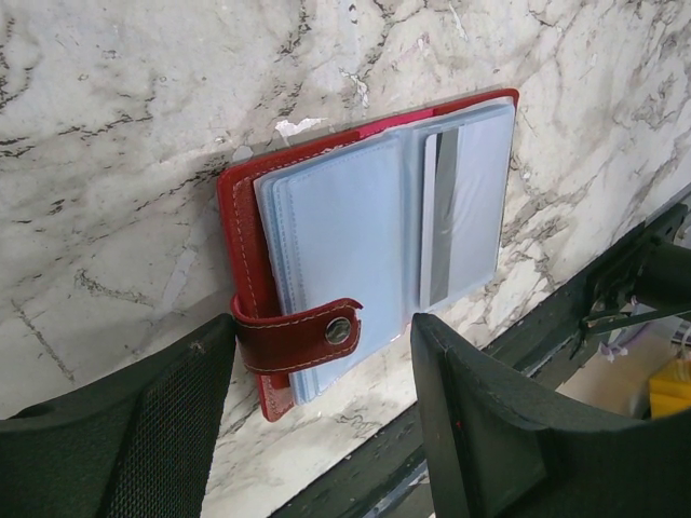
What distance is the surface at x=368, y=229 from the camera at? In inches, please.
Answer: Around 7.1 inches.
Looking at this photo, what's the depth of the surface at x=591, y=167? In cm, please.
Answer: 31.8 centimetres from the camera.
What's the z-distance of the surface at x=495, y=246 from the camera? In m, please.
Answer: That's 0.248 metres.
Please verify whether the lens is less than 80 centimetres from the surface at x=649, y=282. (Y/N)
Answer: Y
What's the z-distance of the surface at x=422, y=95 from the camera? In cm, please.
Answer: Its depth is about 19.1 centimetres.
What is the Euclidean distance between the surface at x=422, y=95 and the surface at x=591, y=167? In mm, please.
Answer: 186 millimetres or so.
